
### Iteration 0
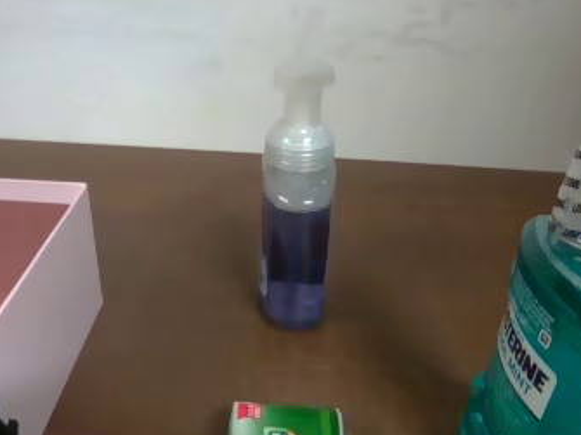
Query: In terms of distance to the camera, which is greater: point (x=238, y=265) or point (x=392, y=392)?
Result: point (x=238, y=265)
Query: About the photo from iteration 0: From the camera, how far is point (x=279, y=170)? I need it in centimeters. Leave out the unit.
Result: 33.4
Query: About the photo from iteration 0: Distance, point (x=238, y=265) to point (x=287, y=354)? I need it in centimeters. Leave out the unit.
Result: 10.2

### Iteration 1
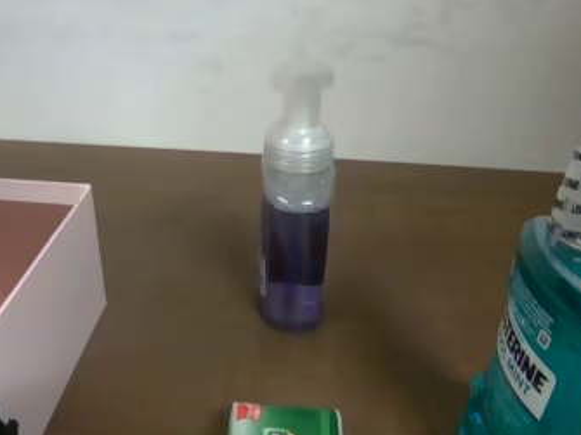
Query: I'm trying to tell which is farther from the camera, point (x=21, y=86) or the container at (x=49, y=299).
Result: point (x=21, y=86)

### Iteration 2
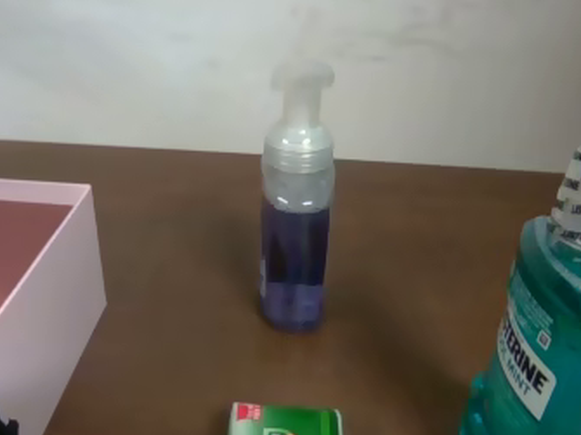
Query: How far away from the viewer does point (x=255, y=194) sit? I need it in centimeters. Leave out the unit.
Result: 54.6
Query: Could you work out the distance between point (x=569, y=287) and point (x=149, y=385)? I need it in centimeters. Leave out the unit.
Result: 23.0
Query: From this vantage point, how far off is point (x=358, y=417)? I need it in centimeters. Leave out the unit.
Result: 31.6
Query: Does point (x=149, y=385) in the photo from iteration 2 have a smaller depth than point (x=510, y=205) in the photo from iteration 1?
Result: Yes
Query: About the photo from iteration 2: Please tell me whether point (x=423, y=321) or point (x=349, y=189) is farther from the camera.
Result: point (x=349, y=189)
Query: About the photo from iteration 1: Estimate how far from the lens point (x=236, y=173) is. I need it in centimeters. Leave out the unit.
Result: 58.3
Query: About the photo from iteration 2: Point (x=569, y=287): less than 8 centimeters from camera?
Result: No
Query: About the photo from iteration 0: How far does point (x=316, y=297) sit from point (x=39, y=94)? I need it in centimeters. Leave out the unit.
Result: 41.9
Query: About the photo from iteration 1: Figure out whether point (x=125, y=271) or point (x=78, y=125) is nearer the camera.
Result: point (x=125, y=271)
